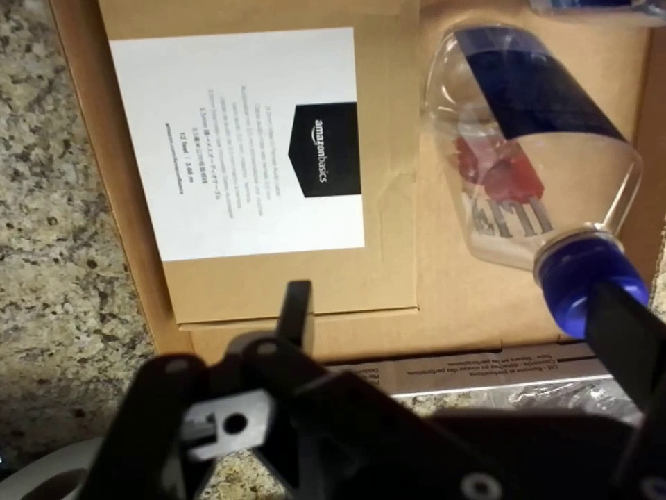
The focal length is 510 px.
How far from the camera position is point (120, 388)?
40.3 cm

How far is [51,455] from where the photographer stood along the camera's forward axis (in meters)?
0.411

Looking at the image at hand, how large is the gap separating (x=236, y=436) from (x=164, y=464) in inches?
1.36

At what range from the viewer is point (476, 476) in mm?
70

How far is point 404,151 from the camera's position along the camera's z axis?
29.6 centimetres

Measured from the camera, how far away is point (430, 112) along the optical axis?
0.965ft

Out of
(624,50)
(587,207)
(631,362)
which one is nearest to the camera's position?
(631,362)

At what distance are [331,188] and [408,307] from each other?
0.325 ft

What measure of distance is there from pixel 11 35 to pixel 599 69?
0.341 metres

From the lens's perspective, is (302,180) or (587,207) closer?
(587,207)

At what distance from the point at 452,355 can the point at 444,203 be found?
12.6cm

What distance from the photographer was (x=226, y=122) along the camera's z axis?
0.288 meters

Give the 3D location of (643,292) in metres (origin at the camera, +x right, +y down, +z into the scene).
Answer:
(0.096, 0.013, 0.153)

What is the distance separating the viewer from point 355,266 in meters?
0.327

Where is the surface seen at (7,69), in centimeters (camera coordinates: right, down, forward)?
(-18.8, -10.4, 30.5)

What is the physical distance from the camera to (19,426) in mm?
417

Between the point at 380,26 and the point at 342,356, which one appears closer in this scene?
the point at 380,26

